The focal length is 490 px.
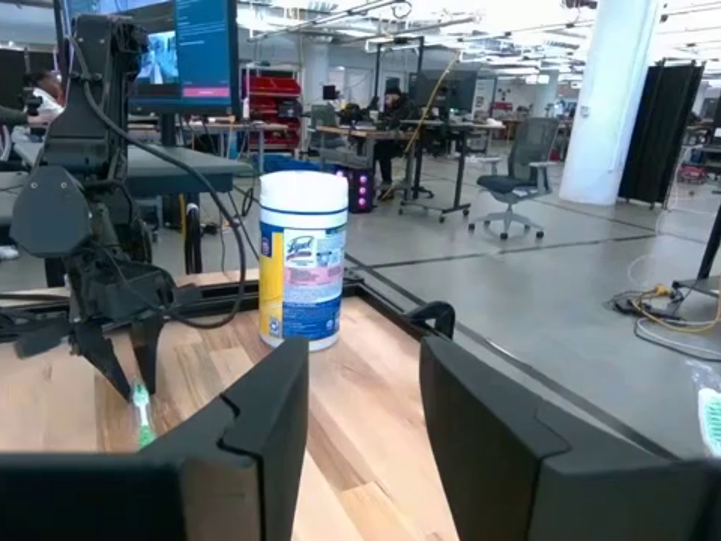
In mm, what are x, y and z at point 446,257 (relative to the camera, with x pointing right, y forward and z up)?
(683, 4002, 103)

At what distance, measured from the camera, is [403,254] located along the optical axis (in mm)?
4013

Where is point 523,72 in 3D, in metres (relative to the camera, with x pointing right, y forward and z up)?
(1.941, 6.038, 2.372)

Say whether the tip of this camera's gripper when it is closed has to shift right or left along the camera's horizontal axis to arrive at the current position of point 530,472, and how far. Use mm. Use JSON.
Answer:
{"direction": "right", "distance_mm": 20}

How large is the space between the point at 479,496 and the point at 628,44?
663.2cm

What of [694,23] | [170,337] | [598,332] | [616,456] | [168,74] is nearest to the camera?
[616,456]

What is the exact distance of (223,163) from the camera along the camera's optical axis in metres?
1.18

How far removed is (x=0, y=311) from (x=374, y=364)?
0.47m

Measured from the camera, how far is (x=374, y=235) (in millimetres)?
4500

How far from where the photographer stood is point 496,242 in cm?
452.7

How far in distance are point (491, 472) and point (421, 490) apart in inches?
14.73

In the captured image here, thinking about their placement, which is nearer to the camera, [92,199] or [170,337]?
[92,199]

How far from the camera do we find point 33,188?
1.291 ft

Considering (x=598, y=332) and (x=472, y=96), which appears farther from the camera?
(x=472, y=96)

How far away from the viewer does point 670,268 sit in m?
4.08

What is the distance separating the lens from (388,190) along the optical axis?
18.707 ft

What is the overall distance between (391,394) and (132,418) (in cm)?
26.9

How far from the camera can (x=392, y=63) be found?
240.61 inches

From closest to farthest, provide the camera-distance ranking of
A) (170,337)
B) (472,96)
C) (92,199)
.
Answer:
(92,199) → (170,337) → (472,96)

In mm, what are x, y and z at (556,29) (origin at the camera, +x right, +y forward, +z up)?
(2281, 5917, 2826)

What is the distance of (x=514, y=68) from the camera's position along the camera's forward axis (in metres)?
6.02

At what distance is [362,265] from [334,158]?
7.545ft

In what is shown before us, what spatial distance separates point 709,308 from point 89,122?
3770 millimetres

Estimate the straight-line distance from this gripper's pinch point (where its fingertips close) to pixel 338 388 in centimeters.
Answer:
45.1

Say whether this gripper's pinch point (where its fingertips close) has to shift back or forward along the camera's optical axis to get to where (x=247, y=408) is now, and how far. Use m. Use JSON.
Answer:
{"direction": "back", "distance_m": 0.039}

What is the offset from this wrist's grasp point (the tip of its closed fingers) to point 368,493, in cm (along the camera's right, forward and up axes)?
(0.5, 29.2, -16.4)
